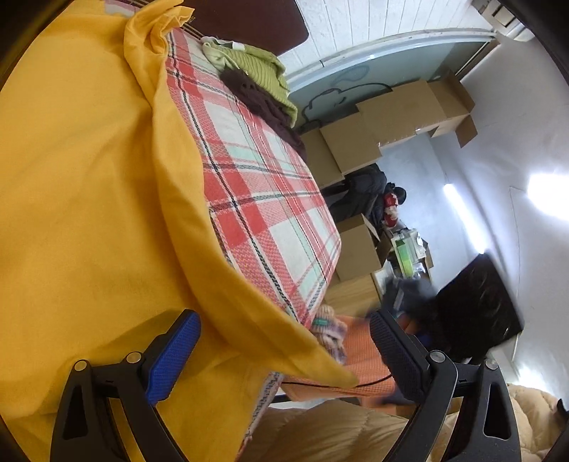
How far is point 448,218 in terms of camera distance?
2118 millimetres

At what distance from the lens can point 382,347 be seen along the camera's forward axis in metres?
0.092

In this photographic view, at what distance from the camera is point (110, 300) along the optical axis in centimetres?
8.1

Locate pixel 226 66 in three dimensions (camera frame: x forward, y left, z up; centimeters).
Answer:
(29.9, 11.3, 34.9)

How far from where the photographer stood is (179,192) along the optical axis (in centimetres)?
11.9

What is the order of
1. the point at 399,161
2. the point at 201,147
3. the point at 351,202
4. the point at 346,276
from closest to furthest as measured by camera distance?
the point at 201,147 → the point at 346,276 → the point at 351,202 → the point at 399,161

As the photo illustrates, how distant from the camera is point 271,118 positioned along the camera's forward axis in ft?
1.505

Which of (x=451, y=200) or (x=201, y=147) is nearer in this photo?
(x=201, y=147)

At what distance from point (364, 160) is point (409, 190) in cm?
147.4

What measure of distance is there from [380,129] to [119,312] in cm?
135.1

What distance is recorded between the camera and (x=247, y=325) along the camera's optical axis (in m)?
0.122

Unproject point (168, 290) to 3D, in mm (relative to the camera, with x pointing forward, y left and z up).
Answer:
(116, 69, -25)

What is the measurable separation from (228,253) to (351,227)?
1.206m

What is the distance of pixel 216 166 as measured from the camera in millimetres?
218

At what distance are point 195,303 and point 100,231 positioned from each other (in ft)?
0.244

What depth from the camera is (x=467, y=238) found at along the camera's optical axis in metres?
2.042

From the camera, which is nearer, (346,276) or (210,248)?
(210,248)

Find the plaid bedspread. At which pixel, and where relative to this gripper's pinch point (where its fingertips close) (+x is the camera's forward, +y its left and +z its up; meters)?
[256, 185], offset (0.158, 0.039, 0.121)
